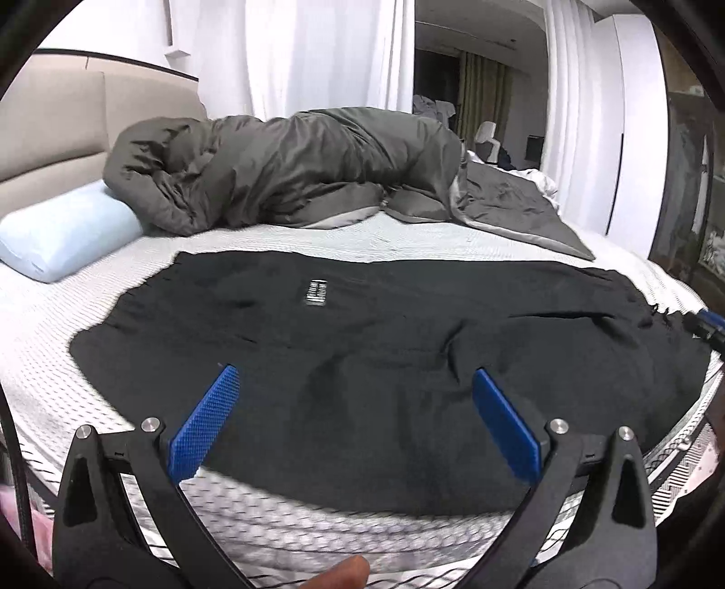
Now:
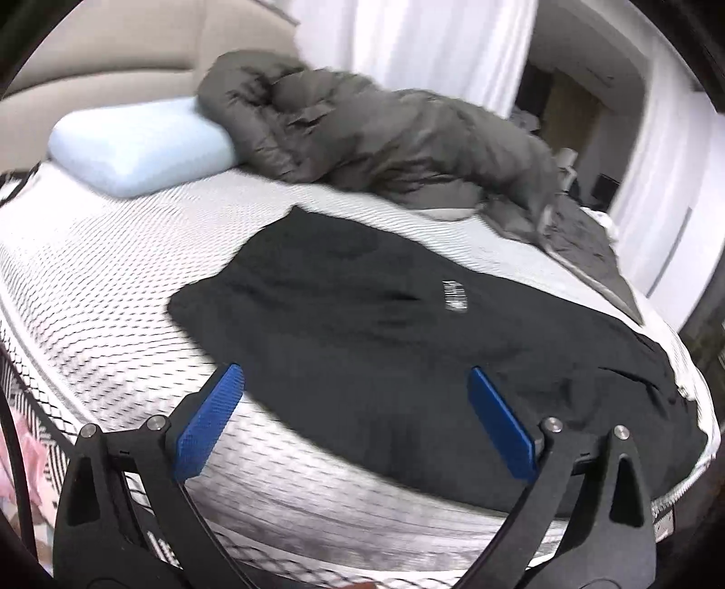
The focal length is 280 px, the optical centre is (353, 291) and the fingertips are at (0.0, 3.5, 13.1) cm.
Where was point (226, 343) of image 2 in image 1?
[102, 374]
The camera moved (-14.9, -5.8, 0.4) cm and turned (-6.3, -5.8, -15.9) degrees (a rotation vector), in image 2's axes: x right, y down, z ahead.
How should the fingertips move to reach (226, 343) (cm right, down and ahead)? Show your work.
In image 1: (102, 374)
Lens distortion: too large to triangulate
Depth by eye ≈ 20.5 cm
Right of the camera ≈ -10.2 cm
Down from the camera ≈ 4.1 cm
From the fingertips = (right, down, depth) - fingertips = (-10.2, 4.1, 20.5) - (0.0, 3.5, 13.1) = (-10.2, 0.6, 7.4) cm
Between the fingers? no
